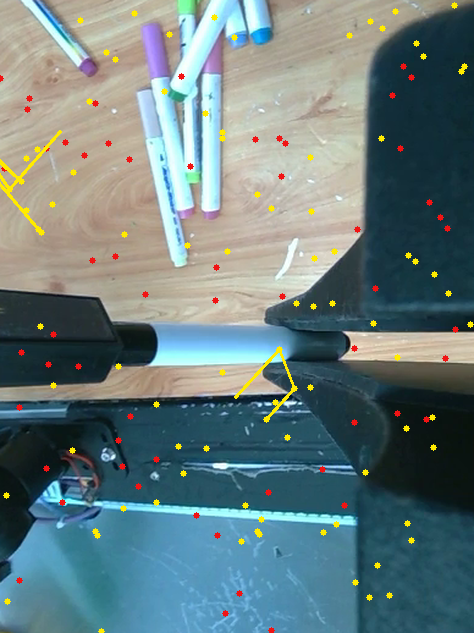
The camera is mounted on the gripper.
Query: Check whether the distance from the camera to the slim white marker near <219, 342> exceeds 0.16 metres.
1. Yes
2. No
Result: 2
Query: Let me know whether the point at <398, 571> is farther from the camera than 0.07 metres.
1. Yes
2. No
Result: 2
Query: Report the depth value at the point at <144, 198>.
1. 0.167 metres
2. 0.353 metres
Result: 2
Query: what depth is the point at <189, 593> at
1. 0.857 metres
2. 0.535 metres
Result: 2
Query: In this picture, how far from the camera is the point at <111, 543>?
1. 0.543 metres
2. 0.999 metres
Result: 1
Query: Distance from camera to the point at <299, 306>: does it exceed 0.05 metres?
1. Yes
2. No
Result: 1
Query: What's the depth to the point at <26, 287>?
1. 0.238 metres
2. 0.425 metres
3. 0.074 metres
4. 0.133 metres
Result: 2
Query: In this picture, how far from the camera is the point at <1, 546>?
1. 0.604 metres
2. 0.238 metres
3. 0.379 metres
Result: 3
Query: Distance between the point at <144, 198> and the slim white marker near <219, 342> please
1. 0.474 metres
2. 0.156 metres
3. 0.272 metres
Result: 3
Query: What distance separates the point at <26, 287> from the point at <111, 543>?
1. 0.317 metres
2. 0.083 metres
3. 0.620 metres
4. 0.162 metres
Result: 1
